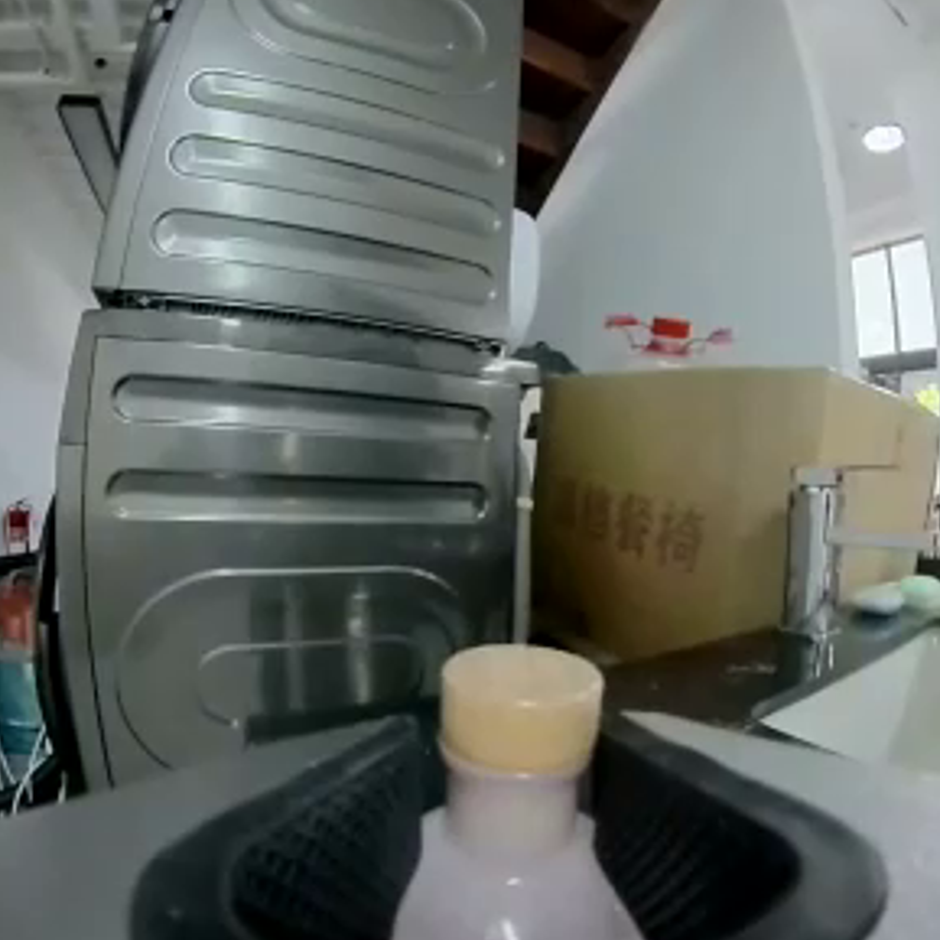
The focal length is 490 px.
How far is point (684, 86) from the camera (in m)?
1.306
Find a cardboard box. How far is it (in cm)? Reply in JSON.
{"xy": [665, 473], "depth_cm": 67.2}
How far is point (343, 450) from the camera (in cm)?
51.8
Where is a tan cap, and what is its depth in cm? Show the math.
Pixel: (522, 704)
Opposite edges: (443, 709), (600, 709)
Span in the image = 600 - 443 = 157 px
Actual span: about 3.0 cm
Depth = focal length * actual span / span in the image = 490 * 3.0 / 157 = 9.4 cm
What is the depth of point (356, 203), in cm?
50.7
